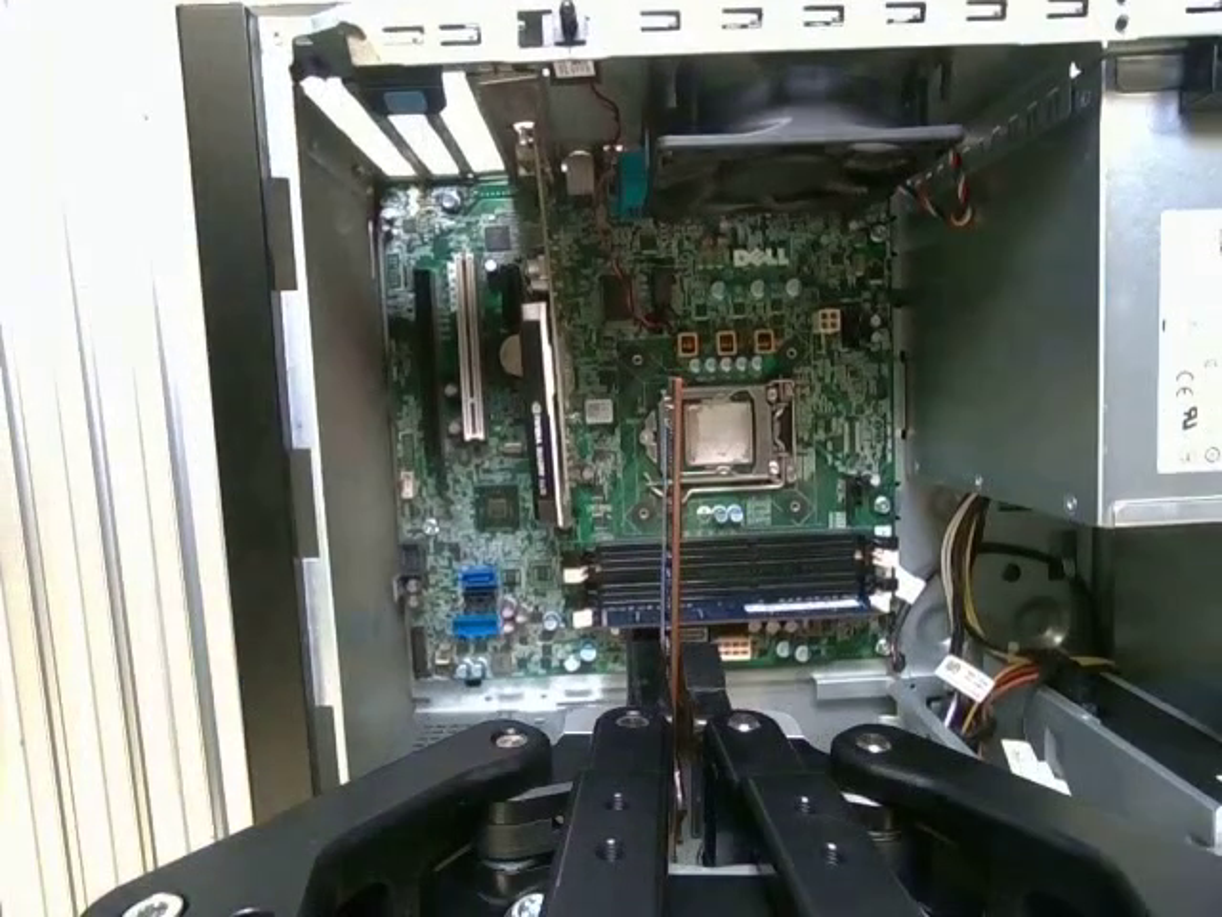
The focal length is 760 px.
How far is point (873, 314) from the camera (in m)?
0.365
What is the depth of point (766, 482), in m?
0.372
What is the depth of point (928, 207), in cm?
31.9
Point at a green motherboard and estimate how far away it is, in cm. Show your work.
Location: (766, 310)
Edge pixels: (395, 432), (891, 417)
Span in the image = sqrt((891 - 395)^2 + (432 - 417)^2) = 496 px
Real span: about 24.4 cm
Depth = focal length * real span / span in the image = 760 * 24.4 / 496 = 37.4 cm
